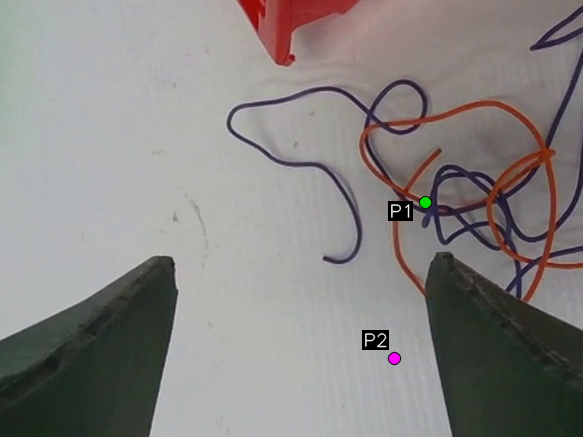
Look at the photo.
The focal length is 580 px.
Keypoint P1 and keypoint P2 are 7 centimetres apart.
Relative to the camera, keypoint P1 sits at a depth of 24 centimetres.
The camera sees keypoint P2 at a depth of 26 centimetres.
